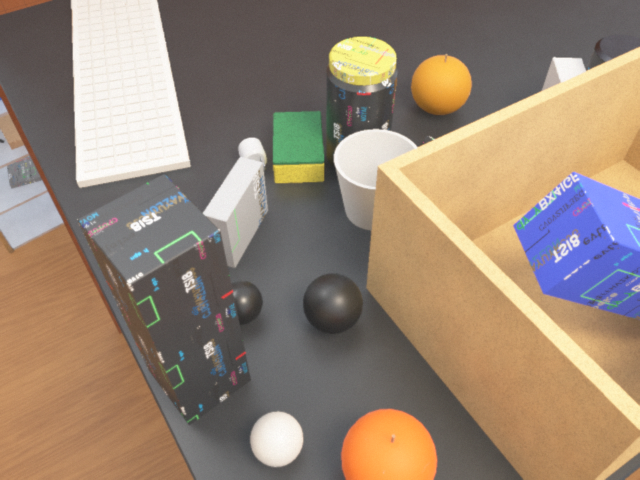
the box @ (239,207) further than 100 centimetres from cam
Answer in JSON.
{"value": false}
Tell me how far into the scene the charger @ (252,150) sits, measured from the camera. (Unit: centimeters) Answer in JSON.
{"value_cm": 70.1}
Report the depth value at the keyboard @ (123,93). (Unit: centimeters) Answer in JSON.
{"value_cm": 80.2}
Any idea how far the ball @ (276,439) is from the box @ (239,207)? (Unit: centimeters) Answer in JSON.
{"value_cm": 23.1}
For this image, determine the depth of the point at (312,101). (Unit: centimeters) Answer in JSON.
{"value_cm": 81.1}
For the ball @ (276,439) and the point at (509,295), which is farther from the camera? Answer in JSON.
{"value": "ball @ (276,439)"}
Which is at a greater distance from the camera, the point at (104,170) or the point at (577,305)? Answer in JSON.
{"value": "point at (104,170)"}
